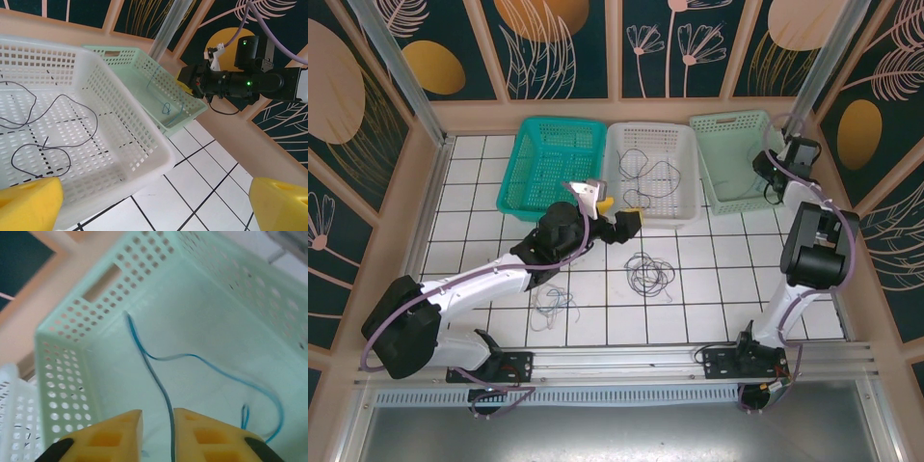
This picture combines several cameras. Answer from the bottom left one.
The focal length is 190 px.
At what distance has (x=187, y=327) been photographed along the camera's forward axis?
23.9 centimetres

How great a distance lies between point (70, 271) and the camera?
29.0 centimetres

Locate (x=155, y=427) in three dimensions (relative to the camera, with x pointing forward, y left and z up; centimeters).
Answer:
(21.8, -0.3, -9.1)

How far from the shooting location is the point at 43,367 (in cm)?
24.8

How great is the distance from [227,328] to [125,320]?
0.156m

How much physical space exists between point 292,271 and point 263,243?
0.057 m

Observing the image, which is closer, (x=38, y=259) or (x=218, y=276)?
(x=218, y=276)

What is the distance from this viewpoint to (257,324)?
194mm

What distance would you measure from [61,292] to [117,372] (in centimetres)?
16.6

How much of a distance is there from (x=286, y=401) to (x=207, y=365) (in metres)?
0.077

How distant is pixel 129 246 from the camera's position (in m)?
0.248

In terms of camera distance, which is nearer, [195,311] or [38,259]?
[195,311]

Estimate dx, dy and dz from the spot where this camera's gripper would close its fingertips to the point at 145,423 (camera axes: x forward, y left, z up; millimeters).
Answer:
(134, 12, -55)

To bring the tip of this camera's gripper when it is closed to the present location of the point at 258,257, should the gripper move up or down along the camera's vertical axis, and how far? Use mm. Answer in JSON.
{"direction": "up", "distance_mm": 99}

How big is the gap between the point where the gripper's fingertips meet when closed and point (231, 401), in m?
0.118

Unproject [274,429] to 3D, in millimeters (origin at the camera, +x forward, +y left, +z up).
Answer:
(158, -102, -69)

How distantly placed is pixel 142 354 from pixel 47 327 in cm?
15.0

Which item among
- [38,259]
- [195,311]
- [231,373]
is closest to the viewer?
[231,373]

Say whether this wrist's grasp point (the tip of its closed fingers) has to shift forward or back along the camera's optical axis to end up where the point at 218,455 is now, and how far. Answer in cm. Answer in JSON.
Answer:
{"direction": "back", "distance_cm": 3.5}

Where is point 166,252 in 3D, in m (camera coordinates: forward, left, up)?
(0.270, -0.018, 0.137)

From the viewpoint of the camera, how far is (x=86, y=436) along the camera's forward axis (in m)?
0.065

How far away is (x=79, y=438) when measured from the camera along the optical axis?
0.064m

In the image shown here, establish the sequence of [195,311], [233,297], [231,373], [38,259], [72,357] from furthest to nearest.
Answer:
[72,357]
[38,259]
[195,311]
[233,297]
[231,373]

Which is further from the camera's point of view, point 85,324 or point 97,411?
point 85,324

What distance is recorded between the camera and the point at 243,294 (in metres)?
0.191

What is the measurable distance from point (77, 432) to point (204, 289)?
0.224 metres

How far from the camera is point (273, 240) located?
8.82 inches
